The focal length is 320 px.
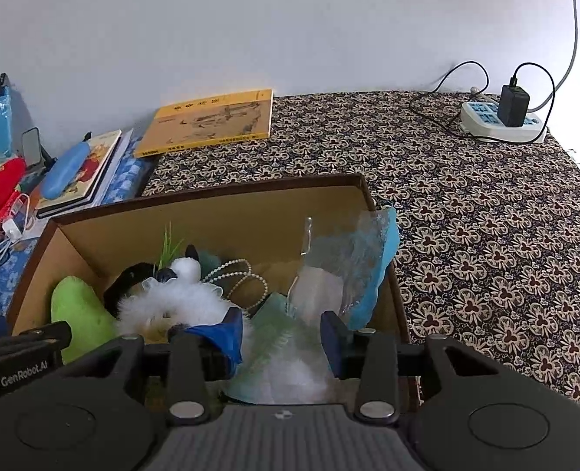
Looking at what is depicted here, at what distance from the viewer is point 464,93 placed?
600mm

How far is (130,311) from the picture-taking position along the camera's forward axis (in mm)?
206

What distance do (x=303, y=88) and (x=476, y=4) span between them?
0.431 meters

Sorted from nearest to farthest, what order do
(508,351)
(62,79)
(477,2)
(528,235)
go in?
(508,351) → (528,235) → (477,2) → (62,79)

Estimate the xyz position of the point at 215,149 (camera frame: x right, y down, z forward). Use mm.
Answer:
(-125, -144, 522)

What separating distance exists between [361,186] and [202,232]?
16.0 cm

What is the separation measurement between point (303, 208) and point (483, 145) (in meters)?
0.386

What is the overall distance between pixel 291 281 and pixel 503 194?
325mm

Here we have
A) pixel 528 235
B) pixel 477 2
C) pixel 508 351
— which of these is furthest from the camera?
pixel 477 2

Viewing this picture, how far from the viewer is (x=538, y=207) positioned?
36.4 centimetres

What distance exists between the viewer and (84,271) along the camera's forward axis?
1.068 ft

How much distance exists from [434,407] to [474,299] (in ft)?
0.961

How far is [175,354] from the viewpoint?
0.255 feet

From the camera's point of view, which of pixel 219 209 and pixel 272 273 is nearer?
pixel 219 209

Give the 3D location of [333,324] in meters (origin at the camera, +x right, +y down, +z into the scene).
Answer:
(0.015, 0.031, 0.109)

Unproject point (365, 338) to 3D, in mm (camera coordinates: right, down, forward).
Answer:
(23, 31, 93)

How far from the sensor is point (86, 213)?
0.927 ft

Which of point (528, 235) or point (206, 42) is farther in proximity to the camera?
point (206, 42)

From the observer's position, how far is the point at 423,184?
0.416 metres

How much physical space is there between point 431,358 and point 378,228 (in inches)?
6.03

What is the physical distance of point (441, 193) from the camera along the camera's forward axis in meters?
0.401

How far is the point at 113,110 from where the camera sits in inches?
25.20
